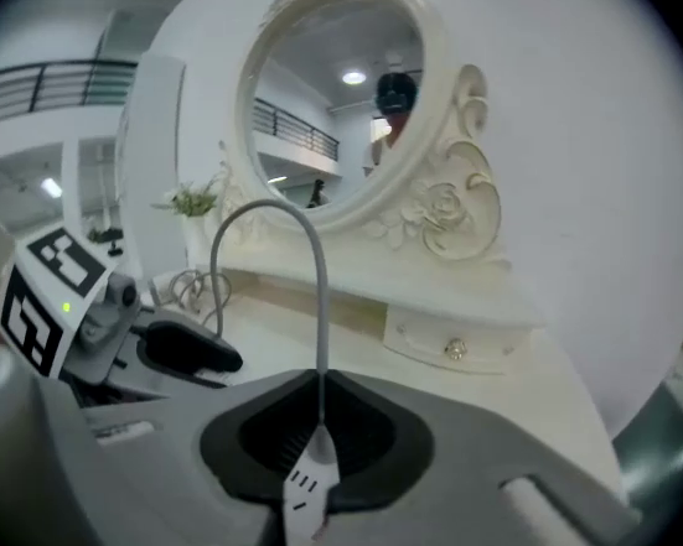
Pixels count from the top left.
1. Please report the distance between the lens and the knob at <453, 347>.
7.2 inches
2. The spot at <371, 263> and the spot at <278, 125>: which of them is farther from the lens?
The spot at <278, 125>
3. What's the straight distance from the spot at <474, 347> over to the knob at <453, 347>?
1.0 inches
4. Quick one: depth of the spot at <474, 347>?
6.9 inches
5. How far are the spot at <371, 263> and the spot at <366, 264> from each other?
0.4 inches
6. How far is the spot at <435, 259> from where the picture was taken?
11.2 inches
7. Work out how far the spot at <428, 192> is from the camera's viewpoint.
10.2 inches
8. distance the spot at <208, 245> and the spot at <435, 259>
25.1 inches
